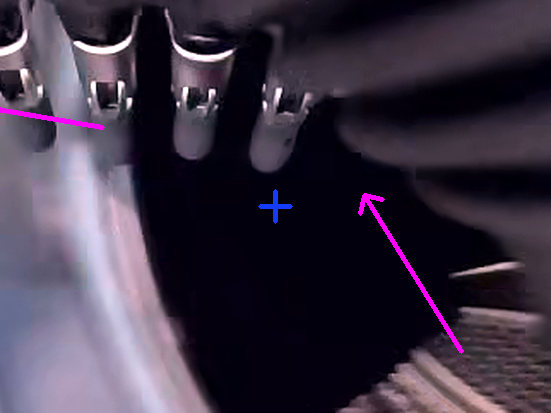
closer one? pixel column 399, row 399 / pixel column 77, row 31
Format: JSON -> {"value": "pixel column 77, row 31"}
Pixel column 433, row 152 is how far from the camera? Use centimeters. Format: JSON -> {"value_cm": 6.9}
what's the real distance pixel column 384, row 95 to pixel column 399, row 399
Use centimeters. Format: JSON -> {"value_cm": 9.3}
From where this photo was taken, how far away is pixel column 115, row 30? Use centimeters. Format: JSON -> {"value_cm": 10.1}
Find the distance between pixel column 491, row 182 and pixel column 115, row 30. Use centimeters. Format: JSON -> {"value_cm": 7.5}
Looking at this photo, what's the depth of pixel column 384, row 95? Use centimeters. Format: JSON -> {"value_cm": 6.8}
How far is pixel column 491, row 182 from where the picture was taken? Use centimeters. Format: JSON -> {"value_cm": 6.9}
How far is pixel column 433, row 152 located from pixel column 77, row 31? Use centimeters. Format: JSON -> {"value_cm": 7.4}
